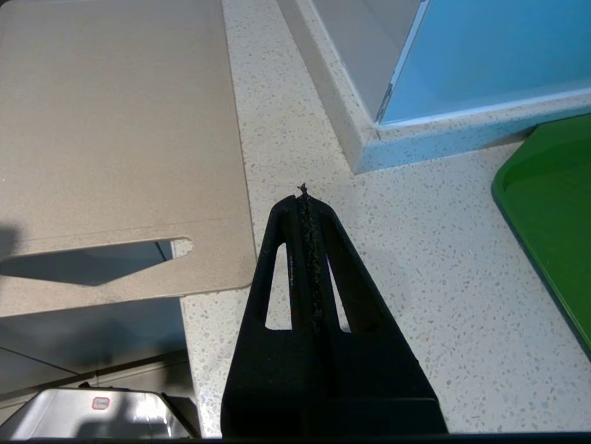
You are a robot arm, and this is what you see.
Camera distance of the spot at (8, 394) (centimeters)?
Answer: around 98.8 cm
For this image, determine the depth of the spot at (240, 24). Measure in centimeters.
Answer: around 45.9 cm
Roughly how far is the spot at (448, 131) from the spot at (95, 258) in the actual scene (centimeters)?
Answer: around 31.9 cm
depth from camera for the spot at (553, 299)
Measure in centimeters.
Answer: around 33.2 cm
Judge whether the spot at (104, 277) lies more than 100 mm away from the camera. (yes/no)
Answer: yes
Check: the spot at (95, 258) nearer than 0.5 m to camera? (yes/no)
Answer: yes
